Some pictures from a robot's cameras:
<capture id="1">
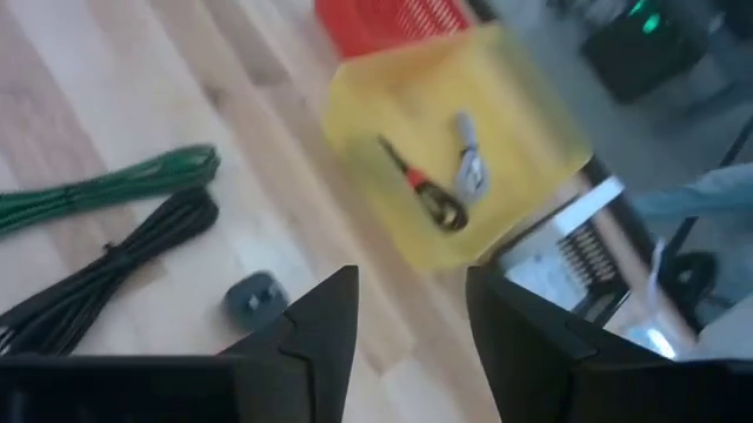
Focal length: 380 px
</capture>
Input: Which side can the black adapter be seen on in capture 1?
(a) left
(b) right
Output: (a)
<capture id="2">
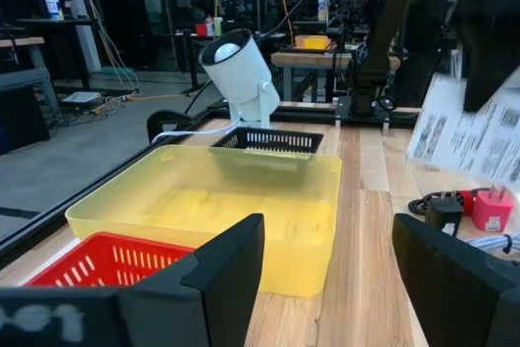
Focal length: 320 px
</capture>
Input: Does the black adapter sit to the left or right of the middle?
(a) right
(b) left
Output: (a)
